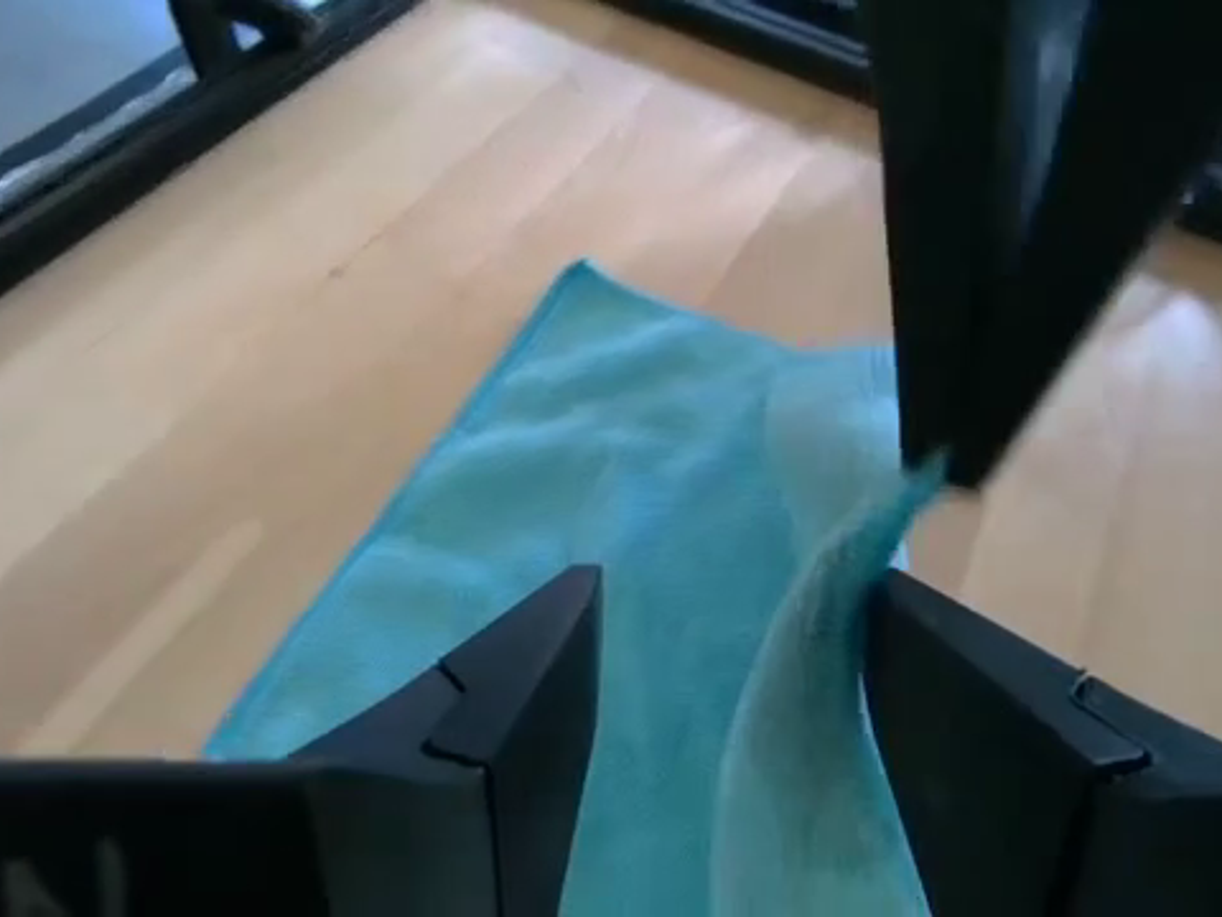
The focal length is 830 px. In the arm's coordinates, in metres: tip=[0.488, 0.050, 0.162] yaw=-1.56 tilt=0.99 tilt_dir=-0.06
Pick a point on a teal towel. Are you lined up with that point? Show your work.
Teal towel: at (668, 449)
Going straight down, the gripper lands at: (635, 857)
Error right in the image: about 0.009 m
Error up in the image: about 0.143 m
Image right, in the arm's axes = (cos(yaw), sin(yaw)) = (cos(-1.56), sin(-1.56)) = (0.011, -1.000)
Image up, in the arm's axes = (-sin(yaw), cos(yaw)) = (1.000, 0.011)
Move = error right * image right + error up * image up = 0.009 * (0.011, -1.000) + 0.143 * (1.000, 0.011) = (0.143, -0.007) m
Target = tip + move = (0.488, 0.050) + (0.143, -0.007) = (0.631, 0.043) m
Length of the move = sqrt(0.143^2 + (-0.007)^2) = 0.143 m
Lined up (within 0.02 m)? 0.143 >= 0.02, so no
